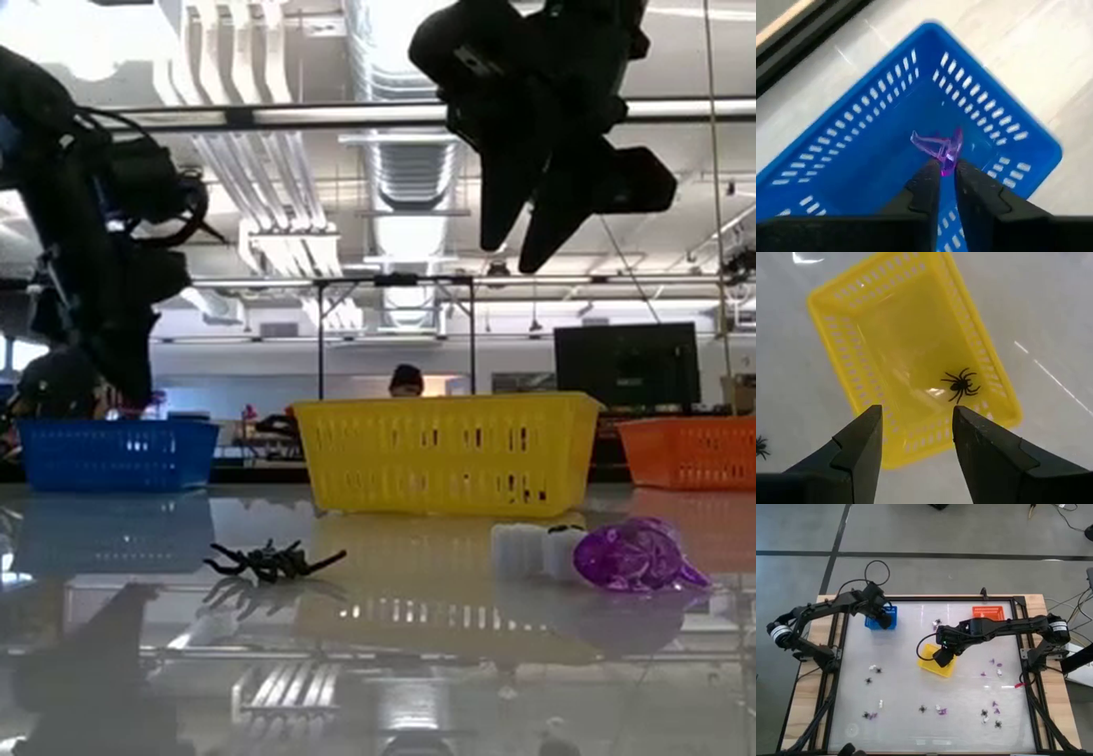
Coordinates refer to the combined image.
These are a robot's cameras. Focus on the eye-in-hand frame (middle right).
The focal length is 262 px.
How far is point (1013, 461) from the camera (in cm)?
6.4
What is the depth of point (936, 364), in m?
0.238
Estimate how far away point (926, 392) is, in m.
0.243
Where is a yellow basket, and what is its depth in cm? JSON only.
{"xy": [845, 305], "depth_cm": 23.0}
